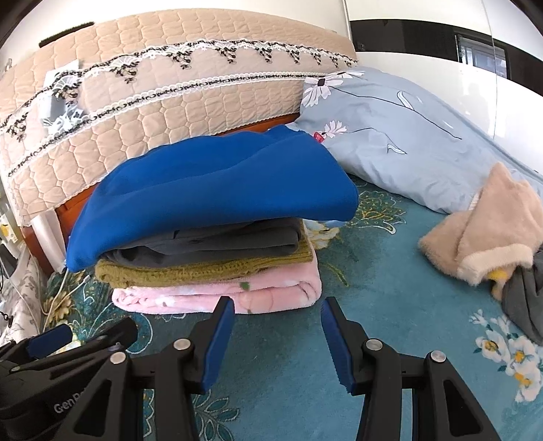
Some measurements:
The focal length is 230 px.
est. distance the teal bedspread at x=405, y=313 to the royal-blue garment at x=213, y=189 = 27.2 centimetres
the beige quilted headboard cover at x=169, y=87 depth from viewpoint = 48.5 centimetres
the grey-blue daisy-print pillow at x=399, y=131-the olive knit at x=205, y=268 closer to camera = the olive knit
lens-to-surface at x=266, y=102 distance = 73.4 centimetres
